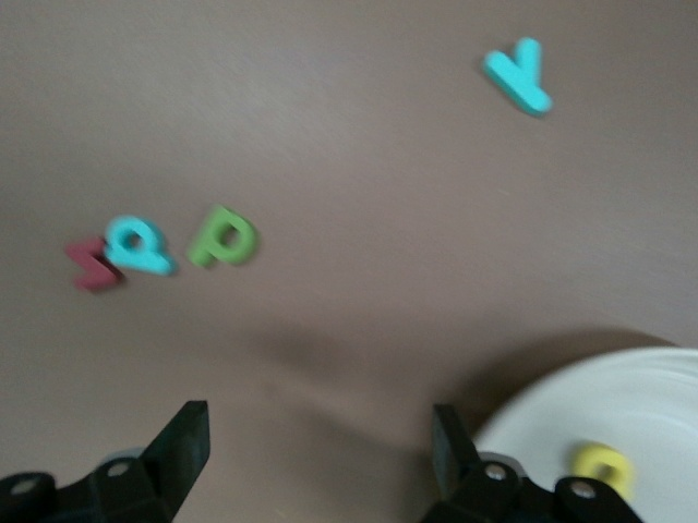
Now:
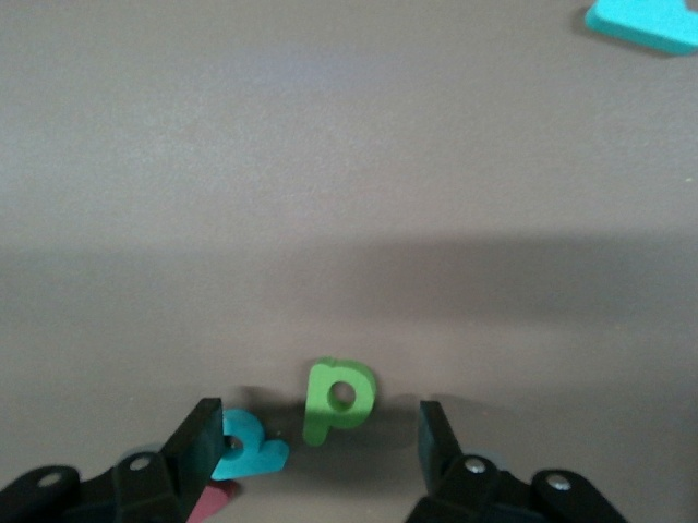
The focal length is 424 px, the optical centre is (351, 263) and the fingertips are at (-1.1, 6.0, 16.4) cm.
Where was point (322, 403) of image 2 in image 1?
[211, 235]
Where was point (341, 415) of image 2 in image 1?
[224, 251]
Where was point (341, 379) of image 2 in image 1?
[231, 222]
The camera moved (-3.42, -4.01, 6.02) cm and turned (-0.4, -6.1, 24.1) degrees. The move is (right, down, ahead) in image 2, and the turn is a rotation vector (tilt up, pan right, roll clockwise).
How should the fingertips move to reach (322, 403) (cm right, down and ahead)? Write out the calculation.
Same point in image 1: (211, 235)
Lens distortion: small
With the camera's turn undone = (211, 235) rotated by (0.4, 6.1, -24.1) degrees = (258, 282)
Parallax in y = 282 − 403 = -121 px
Pixels from centre = 282 − 263 = 19 px
Depth = (focal length × move down − pixels from centre × move ahead) / parallax = (424 × (-4.01) − 19 × 6.02) / (-121) = (-1700.24 − 114.38) / (-121) = -1814.62 / (-121) = 15.0 cm
Right of the camera = (x − centre x) × depth / focal length = (322 − 351) × 15.0 / 424 = -1.0 cm
Down from the camera = (y − centre y) × depth / focal length = (403 − 263) × 15.0 / 424 = 5.0 cm
Offset = (right, down, depth) − fingertips = (-1.0, 5.0, 15.0) − (-1.1, 6.0, 16.4) = (0.1, -1.0, -1.4) cm
Between the fingers? maybe
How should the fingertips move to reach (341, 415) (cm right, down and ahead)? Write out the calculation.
Same point in image 1: (224, 251)
Lens distortion: small
With the camera's turn undone = (224, 251) rotated by (0.4, 6.1, -24.1) degrees = (276, 291)
Parallax in y = 291 − 415 = -124 px
Pixels from centre = 291 − 263 = 28 px
Depth = (focal length × move down − pixels from centre × move ahead) / parallax = (424 × (-4.01) − 28 × 6.02) / (-124) = (-1700.24 − 168.56) / (-124) = -1868.8 / (-124) = 15.1 cm
Right of the camera = (x − centre x) × depth / focal length = (341 − 351) × 15.1 / 424 = -0.4 cm
Down from the camera = (y − centre y) × depth / focal length = (415 − 263) × 15.1 / 424 = 5.4 cm
Offset = (right, down, depth) − fingertips = (-0.4, 5.4, 15.1) − (-1.1, 6.0, 16.4) = (0.7, -0.6, -1.3) cm
Between the fingers? yes
